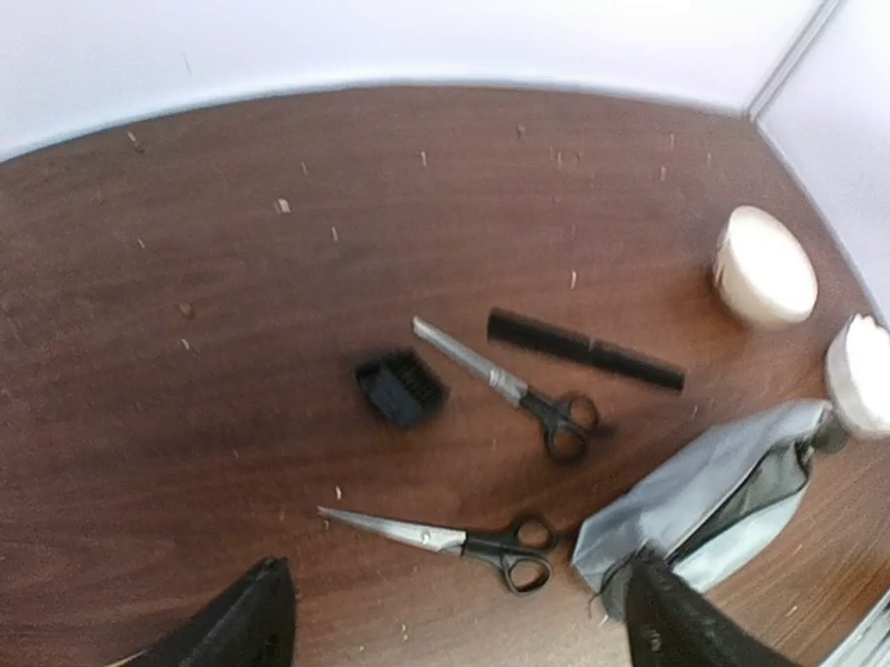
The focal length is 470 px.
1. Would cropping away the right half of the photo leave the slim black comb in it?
No.
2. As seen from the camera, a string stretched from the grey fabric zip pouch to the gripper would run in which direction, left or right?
Left.
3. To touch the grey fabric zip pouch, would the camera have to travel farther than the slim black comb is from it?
No.
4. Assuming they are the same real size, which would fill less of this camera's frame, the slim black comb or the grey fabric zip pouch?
The slim black comb.
